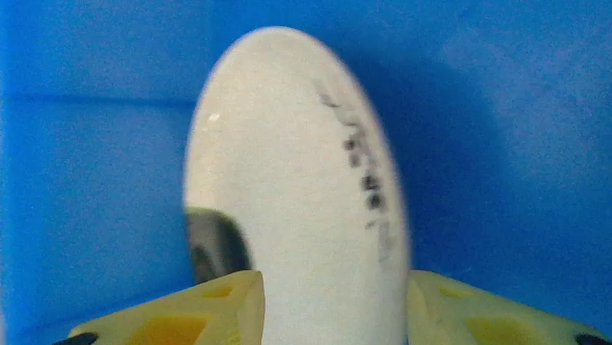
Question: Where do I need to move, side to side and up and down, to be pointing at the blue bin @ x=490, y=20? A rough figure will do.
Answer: Right 49 mm; up 50 mm

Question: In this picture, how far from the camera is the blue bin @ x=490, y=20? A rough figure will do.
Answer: 128 mm

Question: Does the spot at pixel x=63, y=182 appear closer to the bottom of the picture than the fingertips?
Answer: No

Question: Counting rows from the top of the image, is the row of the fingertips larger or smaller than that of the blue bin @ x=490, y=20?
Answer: Larger

